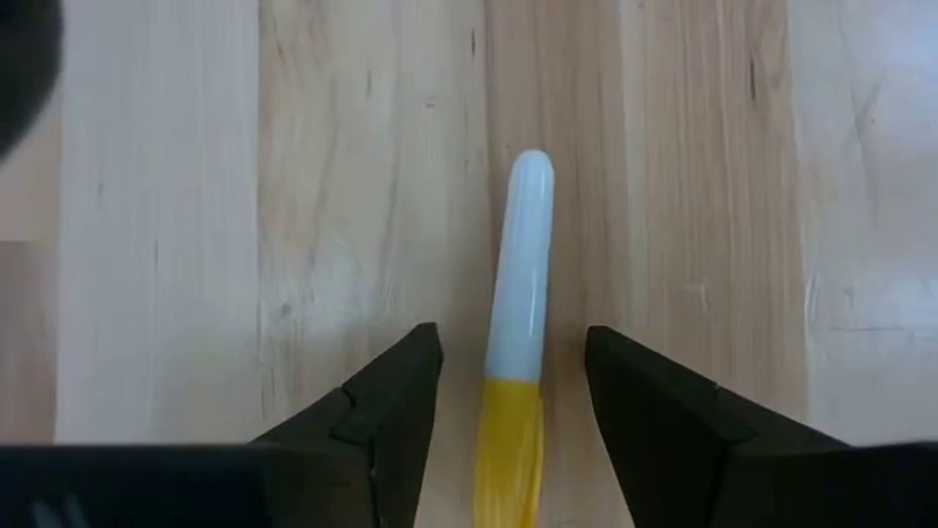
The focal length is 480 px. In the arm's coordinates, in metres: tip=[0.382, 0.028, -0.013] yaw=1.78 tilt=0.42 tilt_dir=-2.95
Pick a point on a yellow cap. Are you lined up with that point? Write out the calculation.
Yellow cap: pixel (509, 452)
Going straight down, the gripper lands at: (516, 351)
Error right in the image ≈ -0.003 m
Error up in the image ≈ -0.020 m
Image right, in the arm's axes = (cos(yaw), sin(yaw)) = (cos(1.78), sin(1.78)) = (-0.208, 0.978)
Image up, in the arm's axes = (-sin(yaw), cos(yaw)) = (-0.978, -0.208)
Move = error right × image right + error up × image up = -0.003 × (-0.208, 0.978) + (-0.020) × (-0.978, -0.208) = (0.020, 0.001) m
Goal = tip + move = (0.382, 0.028) + (0.020, 0.001) = (0.402, 0.029) m
Length of the move = √(0.020² + 0.001²) = 0.02002 m
Lined up (within 0.02 m)? 0.02002 ≥ 0.02, so no
